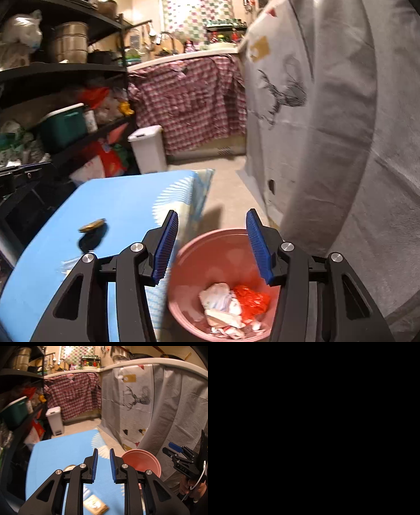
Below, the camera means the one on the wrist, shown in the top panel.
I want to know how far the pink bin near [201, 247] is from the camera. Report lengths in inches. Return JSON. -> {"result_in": 14}
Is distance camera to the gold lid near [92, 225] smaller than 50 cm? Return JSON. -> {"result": true}
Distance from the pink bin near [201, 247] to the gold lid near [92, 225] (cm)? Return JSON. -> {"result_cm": 25}
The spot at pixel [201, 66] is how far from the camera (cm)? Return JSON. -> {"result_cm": 104}
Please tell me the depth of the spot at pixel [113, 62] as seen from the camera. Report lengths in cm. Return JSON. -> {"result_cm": 92}
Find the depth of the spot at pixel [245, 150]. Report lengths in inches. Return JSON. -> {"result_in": 54}
